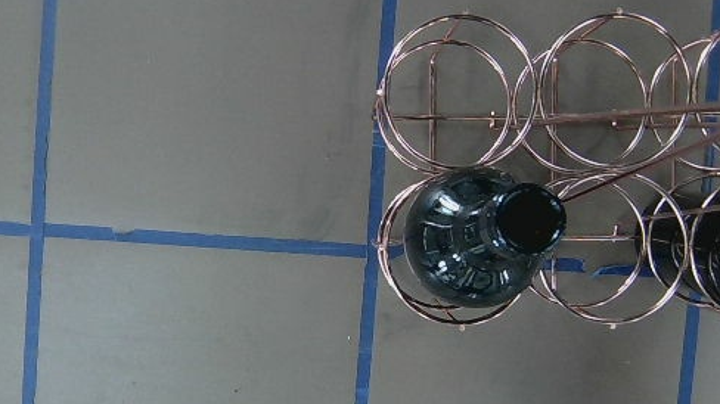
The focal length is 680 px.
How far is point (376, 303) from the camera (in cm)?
50.1
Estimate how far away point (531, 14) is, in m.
0.491
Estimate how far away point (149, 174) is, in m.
0.496
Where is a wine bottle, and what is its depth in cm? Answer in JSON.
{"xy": [483, 232], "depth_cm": 27.0}
